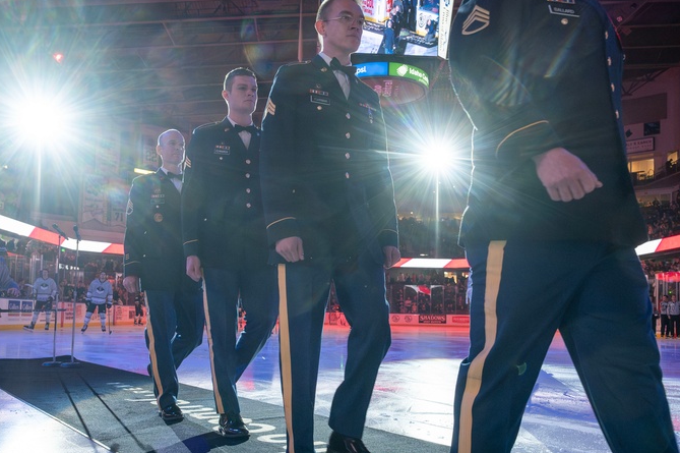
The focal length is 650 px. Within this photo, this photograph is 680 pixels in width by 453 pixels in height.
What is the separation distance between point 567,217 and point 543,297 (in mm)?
193

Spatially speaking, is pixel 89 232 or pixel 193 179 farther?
pixel 89 232

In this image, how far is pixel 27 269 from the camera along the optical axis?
724 inches

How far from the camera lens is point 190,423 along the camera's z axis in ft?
11.0

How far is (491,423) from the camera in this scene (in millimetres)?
1543

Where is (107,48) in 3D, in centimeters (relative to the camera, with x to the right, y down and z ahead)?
(-799, -608, 2249)

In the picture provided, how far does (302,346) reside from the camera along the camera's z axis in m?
2.40

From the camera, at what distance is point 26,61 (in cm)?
2204

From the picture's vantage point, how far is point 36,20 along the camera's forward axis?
769 inches

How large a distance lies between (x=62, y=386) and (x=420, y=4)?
12.9 meters

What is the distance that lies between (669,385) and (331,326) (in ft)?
58.9

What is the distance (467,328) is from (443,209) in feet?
45.5

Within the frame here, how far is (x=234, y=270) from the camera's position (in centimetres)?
322

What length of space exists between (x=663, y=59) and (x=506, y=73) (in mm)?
30193

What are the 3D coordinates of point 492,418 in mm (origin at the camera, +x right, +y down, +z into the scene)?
(369, 466, 1542)

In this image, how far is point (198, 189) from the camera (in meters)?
3.33

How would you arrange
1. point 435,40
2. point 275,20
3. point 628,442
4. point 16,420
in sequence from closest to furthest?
1. point 628,442
2. point 16,420
3. point 435,40
4. point 275,20

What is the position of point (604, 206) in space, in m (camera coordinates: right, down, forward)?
(0.61, -0.05, 1.51)

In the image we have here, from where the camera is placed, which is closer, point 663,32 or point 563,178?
point 563,178

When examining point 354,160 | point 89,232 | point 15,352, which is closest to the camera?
point 354,160

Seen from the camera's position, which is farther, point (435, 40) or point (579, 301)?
point (435, 40)

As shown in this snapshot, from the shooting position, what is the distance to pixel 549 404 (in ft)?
14.0

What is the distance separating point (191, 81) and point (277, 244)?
2507cm
